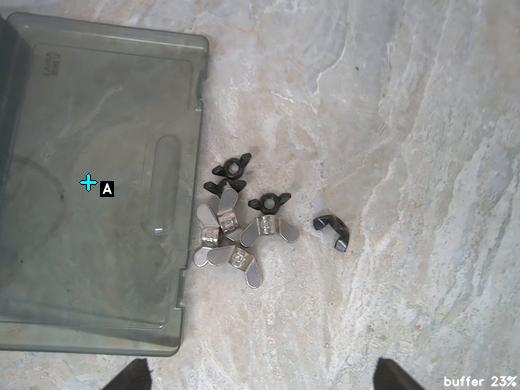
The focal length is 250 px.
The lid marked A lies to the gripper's left.
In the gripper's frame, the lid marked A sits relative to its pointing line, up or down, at 1 cm up.
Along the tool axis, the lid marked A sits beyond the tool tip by 19 cm.
